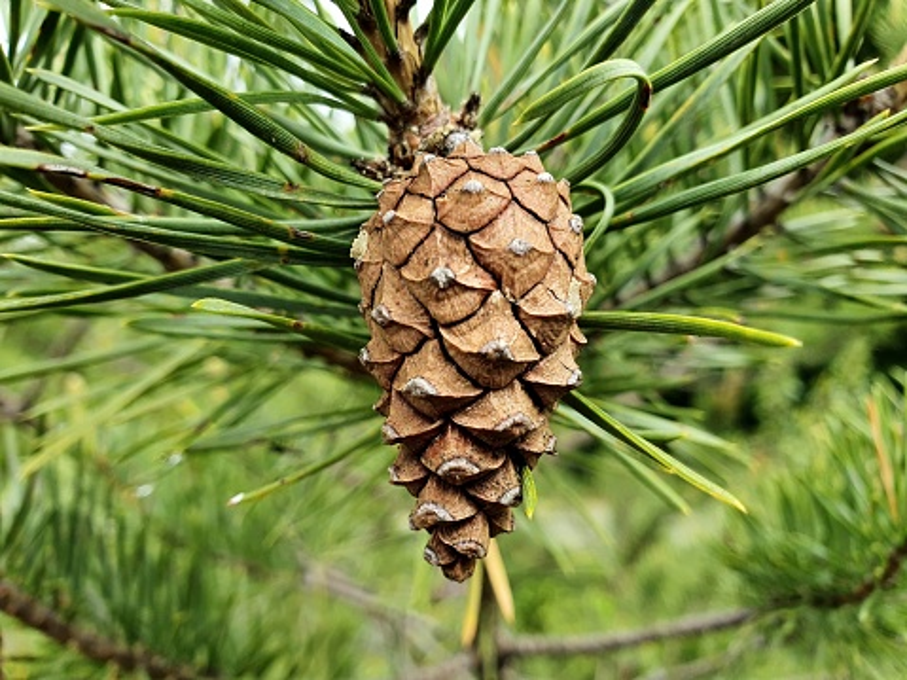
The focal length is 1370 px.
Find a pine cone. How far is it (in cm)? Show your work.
Location: (470, 334)
Endpoints: (459, 580), (478, 148)
Size in pixels = √((478 − 459)² + (580 − 148)²) = 432 px
Real size ≈ 4.8 cm
Depth = focal length × real size / size in pixels = 1370 × 4.8 / 432 = 15.2 cm
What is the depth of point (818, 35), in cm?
18.2
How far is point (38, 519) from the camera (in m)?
0.22
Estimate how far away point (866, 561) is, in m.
0.22
